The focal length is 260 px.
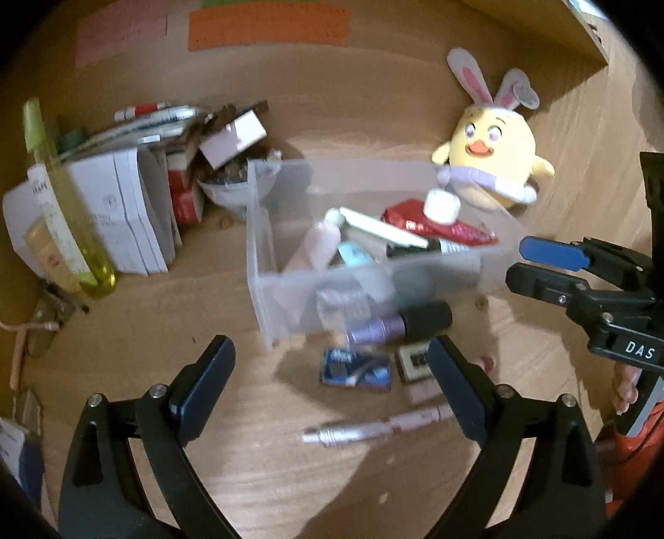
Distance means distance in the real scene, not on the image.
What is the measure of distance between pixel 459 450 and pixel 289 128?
40.6cm

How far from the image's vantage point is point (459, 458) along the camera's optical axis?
0.415 ft

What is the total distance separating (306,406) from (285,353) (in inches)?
1.73

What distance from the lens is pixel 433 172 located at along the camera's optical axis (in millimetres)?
295

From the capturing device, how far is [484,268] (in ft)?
0.63

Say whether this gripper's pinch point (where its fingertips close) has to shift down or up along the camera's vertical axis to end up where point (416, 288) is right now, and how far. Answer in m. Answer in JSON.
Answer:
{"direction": "up", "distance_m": 0.020}

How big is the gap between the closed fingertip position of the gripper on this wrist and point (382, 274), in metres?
0.05

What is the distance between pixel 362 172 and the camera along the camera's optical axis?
0.27m

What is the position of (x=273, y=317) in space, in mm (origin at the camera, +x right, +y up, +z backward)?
(-38, -32, -158)

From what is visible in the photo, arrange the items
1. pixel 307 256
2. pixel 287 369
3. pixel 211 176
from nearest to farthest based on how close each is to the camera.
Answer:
pixel 287 369 → pixel 307 256 → pixel 211 176

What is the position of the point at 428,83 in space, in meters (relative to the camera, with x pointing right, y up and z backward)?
(0.156, 0.298, -0.308)

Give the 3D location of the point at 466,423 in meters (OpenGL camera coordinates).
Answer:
(0.046, -0.053, -0.066)

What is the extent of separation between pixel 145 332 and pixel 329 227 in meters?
0.21

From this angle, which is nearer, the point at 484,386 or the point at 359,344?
the point at 484,386

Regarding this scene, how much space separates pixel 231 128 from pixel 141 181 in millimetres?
120

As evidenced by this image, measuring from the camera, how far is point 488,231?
0.831 feet

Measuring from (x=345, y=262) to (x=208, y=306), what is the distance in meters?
0.13

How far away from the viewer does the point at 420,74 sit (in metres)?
0.29

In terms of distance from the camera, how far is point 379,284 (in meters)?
0.16

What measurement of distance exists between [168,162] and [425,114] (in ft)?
1.26

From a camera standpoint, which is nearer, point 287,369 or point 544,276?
point 544,276

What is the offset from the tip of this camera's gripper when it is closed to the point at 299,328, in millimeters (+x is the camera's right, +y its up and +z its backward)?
(-23, -9, -51)

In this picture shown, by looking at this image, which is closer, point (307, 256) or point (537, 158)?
point (307, 256)

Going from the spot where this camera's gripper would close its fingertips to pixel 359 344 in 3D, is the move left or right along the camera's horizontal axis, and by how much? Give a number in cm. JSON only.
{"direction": "right", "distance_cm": 2.1}

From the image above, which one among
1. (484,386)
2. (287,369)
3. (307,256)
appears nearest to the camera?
(484,386)

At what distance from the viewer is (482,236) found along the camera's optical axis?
0.783 feet

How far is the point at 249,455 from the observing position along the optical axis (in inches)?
4.93
